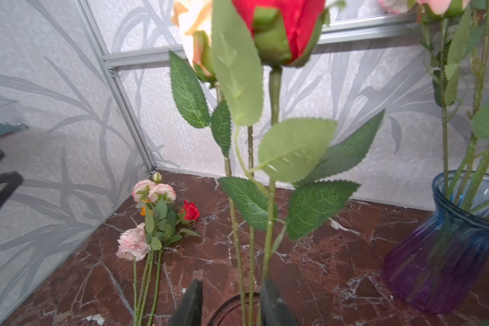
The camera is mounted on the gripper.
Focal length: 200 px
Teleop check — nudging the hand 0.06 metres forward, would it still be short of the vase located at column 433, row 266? yes
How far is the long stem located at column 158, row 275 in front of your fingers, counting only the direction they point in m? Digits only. 0.255
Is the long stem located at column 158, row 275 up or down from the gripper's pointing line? down
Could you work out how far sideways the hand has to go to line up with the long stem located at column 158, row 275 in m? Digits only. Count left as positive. 0.163
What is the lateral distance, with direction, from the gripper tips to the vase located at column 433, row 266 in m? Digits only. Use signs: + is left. -0.323
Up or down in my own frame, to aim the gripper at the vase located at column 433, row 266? down
